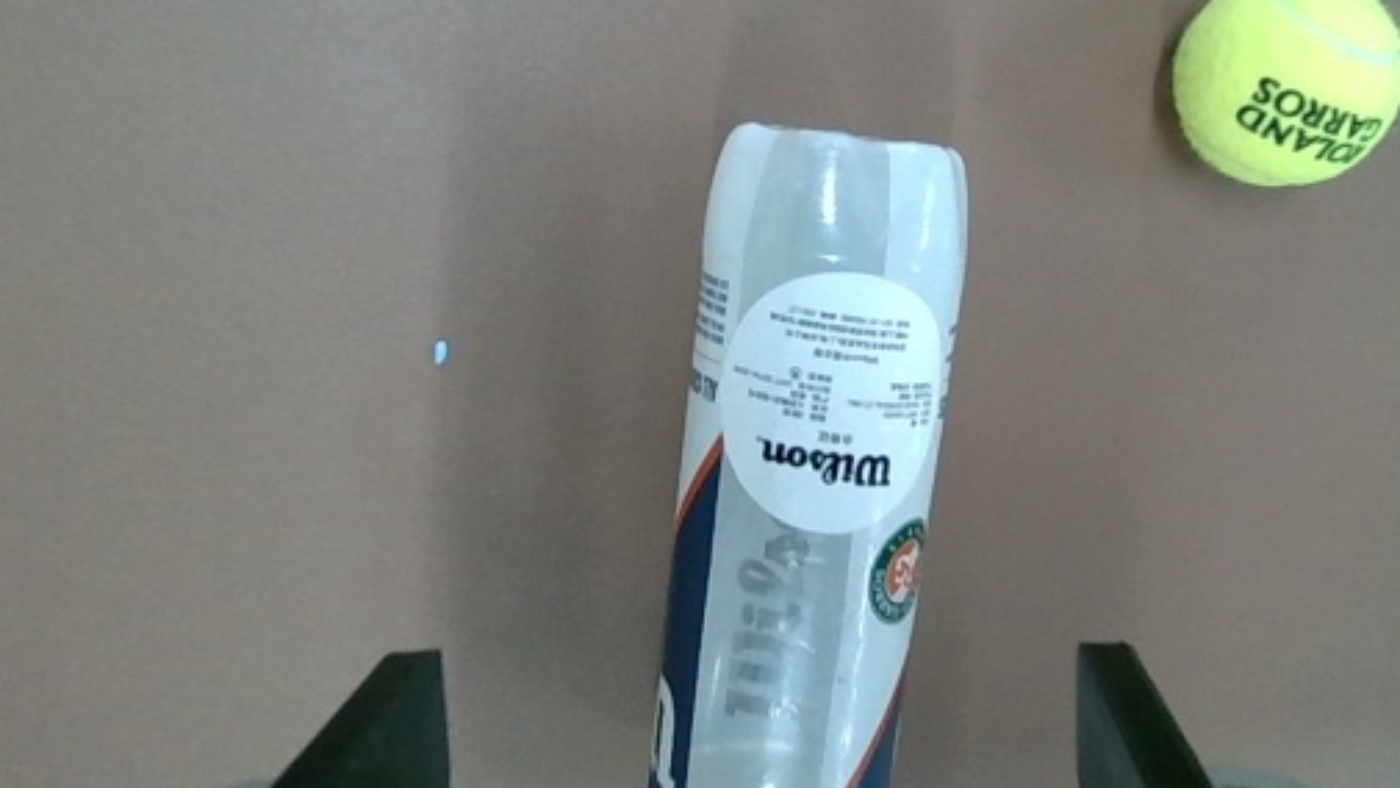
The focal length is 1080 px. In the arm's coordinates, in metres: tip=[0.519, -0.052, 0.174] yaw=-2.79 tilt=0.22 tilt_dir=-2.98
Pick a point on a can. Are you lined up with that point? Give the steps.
Can: at (835, 234)
Going straight down, the gripper lands at: (667, 375)
Offset right in the picture ≈ 0.040 m
Offset up in the picture ≈ 0.051 m
Picture right, in the arm's axes = (cos(yaw), sin(yaw)) = (cos(-2.79), sin(-2.79)) = (-0.939, -0.344)
Picture up, in the arm's axes = (-sin(yaw), cos(yaw)) = (0.344, -0.939)
Move = offset right × picture right + offset up × picture up = 0.040 × (-0.939, -0.344) + 0.051 × (0.344, -0.939) = (-0.020, -0.062) m
New position = tip + move = (0.519, -0.052) + (-0.020, -0.062) = (0.499, -0.114) m
Length of the move = √((-0.020)² + (-0.062)²) = 0.065 m
Lined up (within 0.02 m)? 0.065 ≥ 0.02, so no
